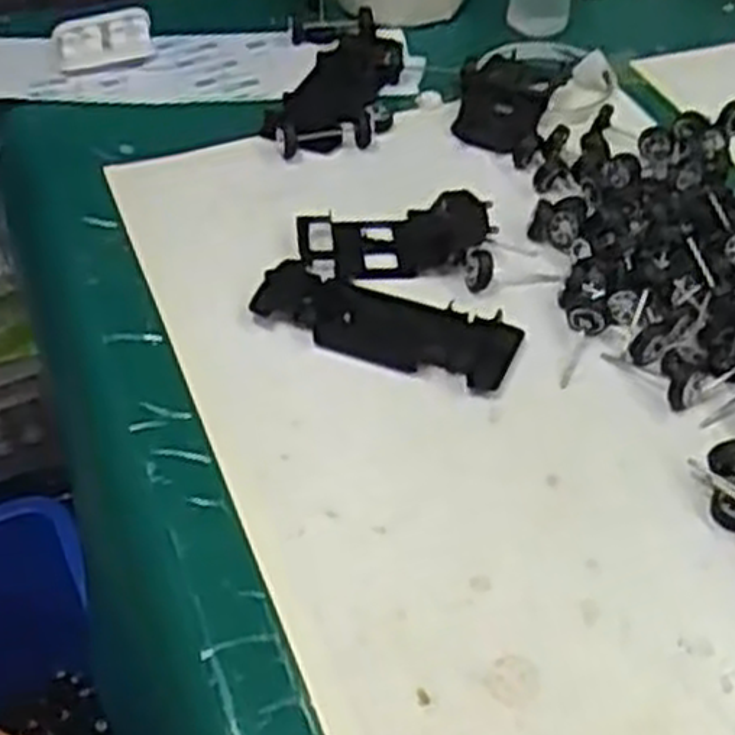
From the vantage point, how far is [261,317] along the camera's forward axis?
539mm

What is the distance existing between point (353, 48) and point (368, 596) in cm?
40.5

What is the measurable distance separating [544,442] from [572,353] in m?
0.058

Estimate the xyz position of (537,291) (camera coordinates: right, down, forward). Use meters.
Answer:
(0.082, -0.037, 0.562)

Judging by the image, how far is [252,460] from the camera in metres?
0.475

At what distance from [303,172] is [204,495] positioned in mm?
235

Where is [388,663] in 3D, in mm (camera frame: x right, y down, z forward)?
(7, 108, 411)

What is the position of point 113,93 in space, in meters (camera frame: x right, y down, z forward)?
(-0.157, -0.169, 0.692)

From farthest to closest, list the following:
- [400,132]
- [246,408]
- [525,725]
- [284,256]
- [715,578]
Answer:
[400,132] → [284,256] → [246,408] → [715,578] → [525,725]

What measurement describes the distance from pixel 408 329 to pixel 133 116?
257 mm

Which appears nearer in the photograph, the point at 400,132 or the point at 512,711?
the point at 512,711

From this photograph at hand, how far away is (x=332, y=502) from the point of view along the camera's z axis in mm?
459

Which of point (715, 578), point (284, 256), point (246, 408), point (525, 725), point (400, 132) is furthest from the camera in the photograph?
point (400, 132)

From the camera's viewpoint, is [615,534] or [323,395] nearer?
[615,534]

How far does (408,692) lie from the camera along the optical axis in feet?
1.322

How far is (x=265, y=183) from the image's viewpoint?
623 millimetres

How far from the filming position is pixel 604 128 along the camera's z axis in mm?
651

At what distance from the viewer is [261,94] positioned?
0.684 meters

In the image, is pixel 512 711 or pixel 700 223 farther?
pixel 700 223

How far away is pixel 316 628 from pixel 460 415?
0.127m

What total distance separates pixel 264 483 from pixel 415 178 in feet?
0.730

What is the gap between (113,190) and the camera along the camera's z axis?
2.025 feet

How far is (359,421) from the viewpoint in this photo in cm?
49.5
